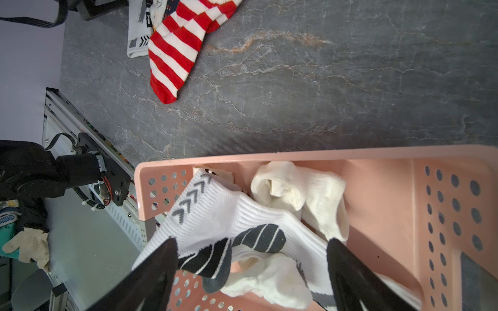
in the photo, does the red-and-white striped sock have to go down or up to get to the pink basket near 421,195?
down

To be centred horizontally in the shot, must the pink basket near 421,195 move to the right or to the left?
left

Horizontal direction for moving the pink basket near 421,195 to the red-and-white striped sock? (left/right)
left

Look at the red-and-white striped sock. Is the pink basket near 421,195 farther from the camera than that, or closer?
closer

